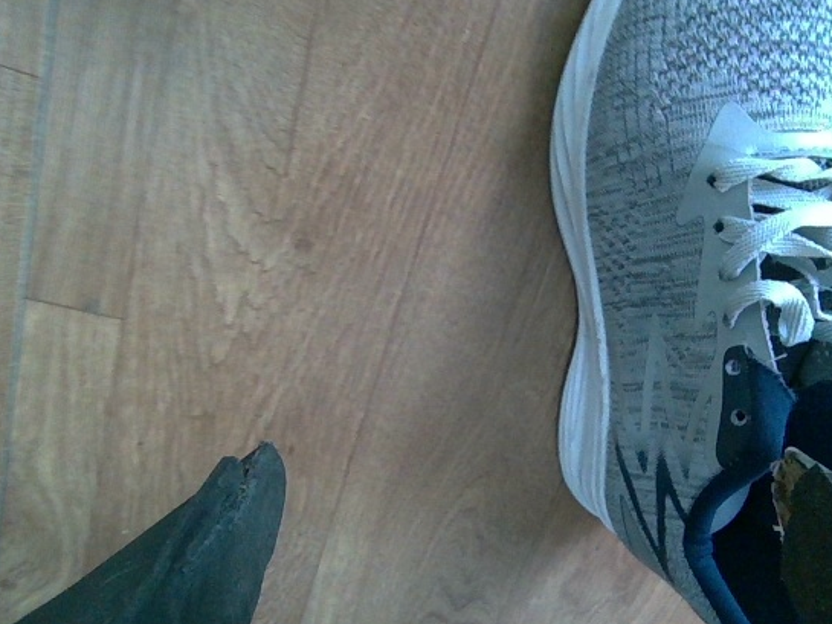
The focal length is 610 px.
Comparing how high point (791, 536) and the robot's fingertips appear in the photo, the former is lower.
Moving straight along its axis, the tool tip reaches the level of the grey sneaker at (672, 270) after 10.4 cm.
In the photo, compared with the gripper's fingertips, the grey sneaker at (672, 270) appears higher.
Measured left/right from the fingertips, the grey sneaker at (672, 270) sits 5.6 cm to the right.
